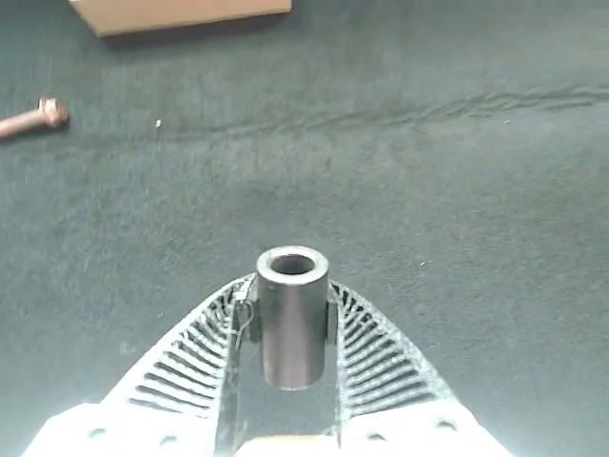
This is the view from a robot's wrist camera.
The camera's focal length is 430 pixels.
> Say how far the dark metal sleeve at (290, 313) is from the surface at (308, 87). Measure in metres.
0.245 metres or so.
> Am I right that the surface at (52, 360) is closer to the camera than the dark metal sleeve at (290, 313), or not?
no
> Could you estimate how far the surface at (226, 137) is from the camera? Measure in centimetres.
Close to 32.1 centimetres.
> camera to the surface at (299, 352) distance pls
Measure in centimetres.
Roughly 12.4 centimetres.
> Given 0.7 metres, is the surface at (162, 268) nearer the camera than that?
yes
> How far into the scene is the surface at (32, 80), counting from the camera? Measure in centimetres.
Maybe 33.1 centimetres.
